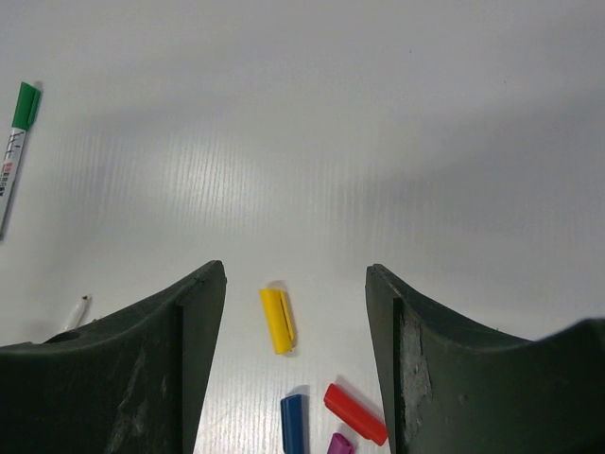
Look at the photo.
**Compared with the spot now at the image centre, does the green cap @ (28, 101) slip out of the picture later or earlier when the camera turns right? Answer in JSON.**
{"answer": "earlier"}

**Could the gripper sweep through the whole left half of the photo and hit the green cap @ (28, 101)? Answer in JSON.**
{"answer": "yes"}

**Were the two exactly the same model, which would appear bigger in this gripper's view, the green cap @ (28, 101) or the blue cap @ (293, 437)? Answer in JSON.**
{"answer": "the blue cap"}

